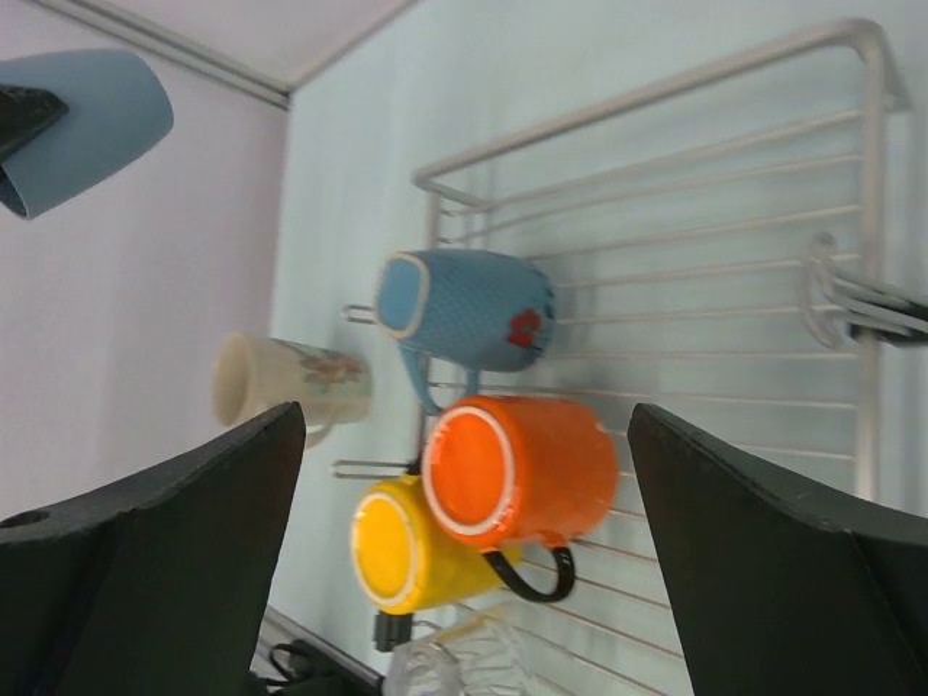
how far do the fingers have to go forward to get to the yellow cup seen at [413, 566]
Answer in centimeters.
around 3.2 cm
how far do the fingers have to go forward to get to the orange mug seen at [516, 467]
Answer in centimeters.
around 5.5 cm
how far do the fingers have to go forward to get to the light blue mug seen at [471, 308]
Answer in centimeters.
around 15.0 cm
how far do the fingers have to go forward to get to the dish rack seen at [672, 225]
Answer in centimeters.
around 22.2 cm
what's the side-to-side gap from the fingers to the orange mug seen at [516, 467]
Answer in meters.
right 0.025 m
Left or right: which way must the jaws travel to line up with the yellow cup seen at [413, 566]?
left
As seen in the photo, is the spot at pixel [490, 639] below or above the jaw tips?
below
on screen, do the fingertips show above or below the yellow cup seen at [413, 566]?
above
